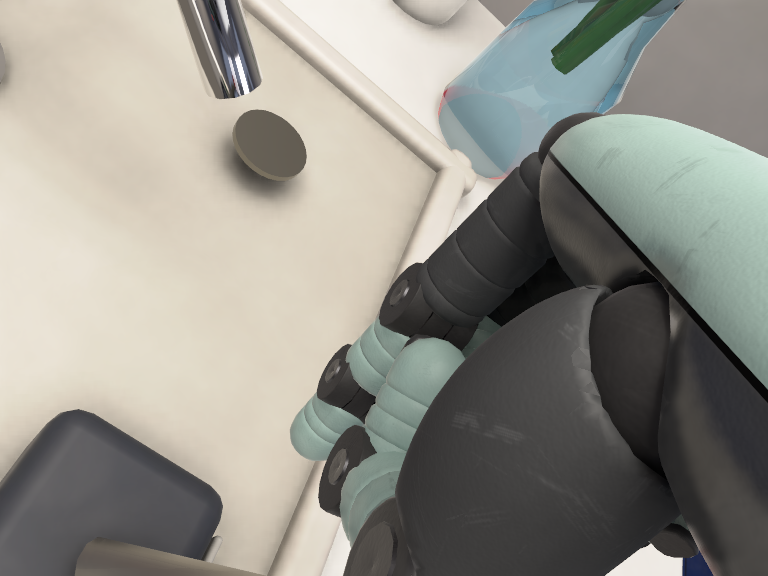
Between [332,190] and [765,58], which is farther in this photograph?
[765,58]

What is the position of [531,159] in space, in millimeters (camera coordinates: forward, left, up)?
(129, -27, 23)

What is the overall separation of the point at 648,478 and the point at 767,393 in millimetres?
20

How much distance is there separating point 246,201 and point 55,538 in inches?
11.30

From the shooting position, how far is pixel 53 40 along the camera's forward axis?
1.623 ft

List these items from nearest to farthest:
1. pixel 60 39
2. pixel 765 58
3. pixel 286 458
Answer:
pixel 286 458
pixel 60 39
pixel 765 58

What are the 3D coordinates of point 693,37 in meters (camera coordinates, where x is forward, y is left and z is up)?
(1.301, -0.568, 0.459)

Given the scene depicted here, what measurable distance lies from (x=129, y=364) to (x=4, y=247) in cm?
9.8

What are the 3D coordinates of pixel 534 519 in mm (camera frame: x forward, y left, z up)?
(78, -17, -25)

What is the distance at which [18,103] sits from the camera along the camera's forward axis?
45.8 centimetres

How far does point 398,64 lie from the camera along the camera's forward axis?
2.520 feet

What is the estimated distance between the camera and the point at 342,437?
138 millimetres

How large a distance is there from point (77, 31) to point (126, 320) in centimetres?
22.5

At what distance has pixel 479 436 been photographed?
3.18 inches

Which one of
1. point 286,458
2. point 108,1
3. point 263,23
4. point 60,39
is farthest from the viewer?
point 263,23

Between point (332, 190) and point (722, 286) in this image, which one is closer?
point (722, 286)

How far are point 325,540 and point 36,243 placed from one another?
25.1cm

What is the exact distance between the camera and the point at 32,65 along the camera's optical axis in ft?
1.563

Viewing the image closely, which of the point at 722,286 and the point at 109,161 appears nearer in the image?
the point at 722,286

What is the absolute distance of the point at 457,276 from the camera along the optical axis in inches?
5.40

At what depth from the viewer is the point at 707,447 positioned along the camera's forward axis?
0.202 feet

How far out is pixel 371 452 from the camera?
0.419 ft

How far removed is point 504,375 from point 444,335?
65 millimetres
